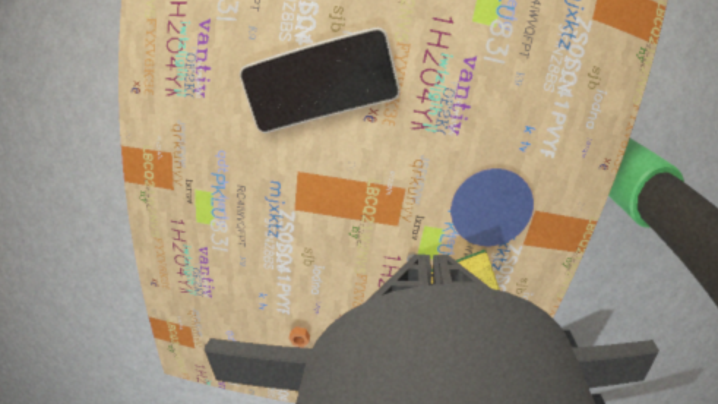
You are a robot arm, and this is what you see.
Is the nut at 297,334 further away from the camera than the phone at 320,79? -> yes
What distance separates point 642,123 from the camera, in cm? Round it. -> 119 centimetres
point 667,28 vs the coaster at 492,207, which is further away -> point 667,28
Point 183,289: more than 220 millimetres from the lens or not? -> yes
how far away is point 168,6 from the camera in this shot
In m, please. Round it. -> 0.37 metres
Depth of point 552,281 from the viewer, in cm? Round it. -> 49 centimetres
